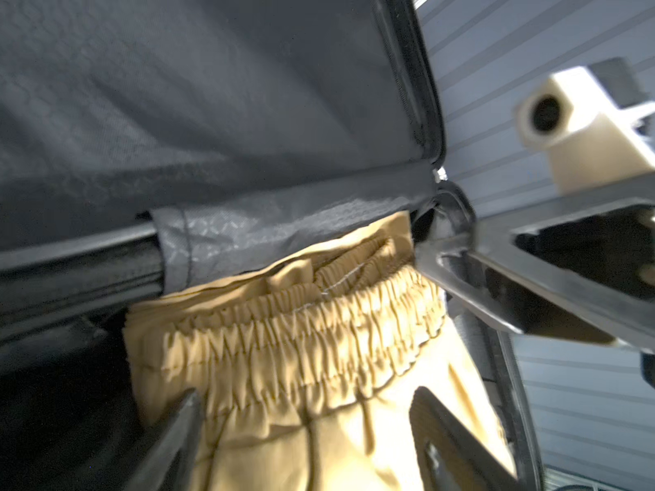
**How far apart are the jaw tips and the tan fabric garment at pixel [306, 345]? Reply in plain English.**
The tan fabric garment at pixel [306, 345] is 2.5 cm away.

